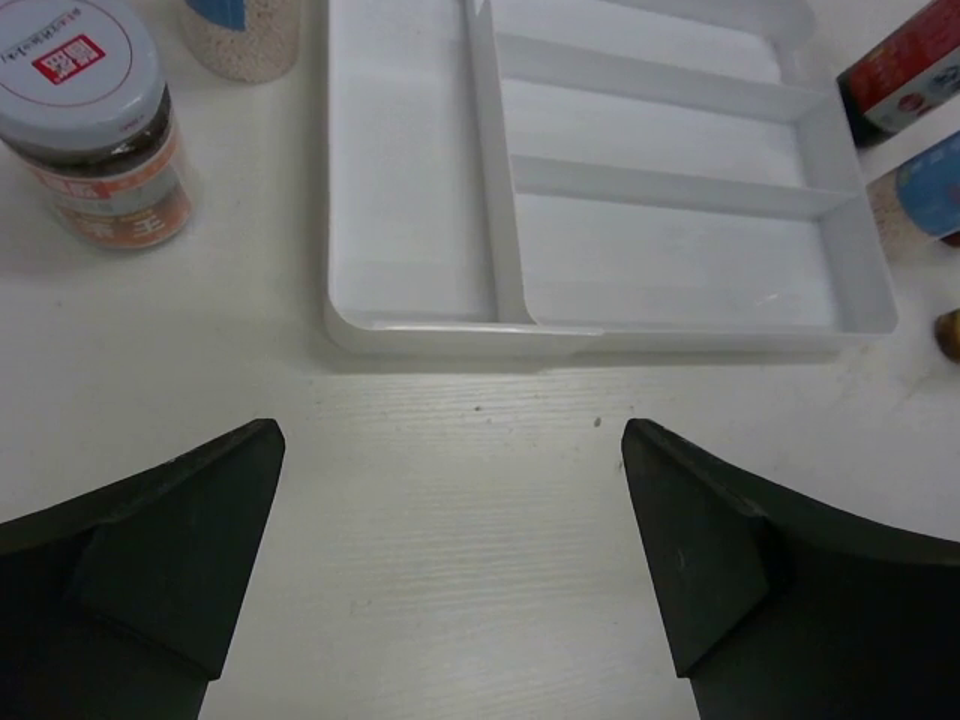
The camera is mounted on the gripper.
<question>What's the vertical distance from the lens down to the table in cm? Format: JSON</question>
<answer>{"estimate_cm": 28.9}</answer>
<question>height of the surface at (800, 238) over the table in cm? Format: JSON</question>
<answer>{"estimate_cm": 0.0}</answer>
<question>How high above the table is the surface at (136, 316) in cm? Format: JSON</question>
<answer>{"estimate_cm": 0.0}</answer>
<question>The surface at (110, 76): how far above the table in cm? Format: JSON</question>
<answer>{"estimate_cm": 9.4}</answer>
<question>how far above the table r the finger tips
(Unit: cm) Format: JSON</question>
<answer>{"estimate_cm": 14.6}</answer>
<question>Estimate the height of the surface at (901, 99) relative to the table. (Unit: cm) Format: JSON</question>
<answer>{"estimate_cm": 4.9}</answer>
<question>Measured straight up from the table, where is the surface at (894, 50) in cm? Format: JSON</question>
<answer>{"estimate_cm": 6.0}</answer>
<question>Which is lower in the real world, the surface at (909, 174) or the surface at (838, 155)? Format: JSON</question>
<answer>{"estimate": "surface at (838, 155)"}</answer>
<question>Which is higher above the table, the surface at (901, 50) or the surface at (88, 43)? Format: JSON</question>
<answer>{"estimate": "surface at (88, 43)"}</answer>
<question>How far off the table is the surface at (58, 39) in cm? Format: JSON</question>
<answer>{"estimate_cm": 9.4}</answer>
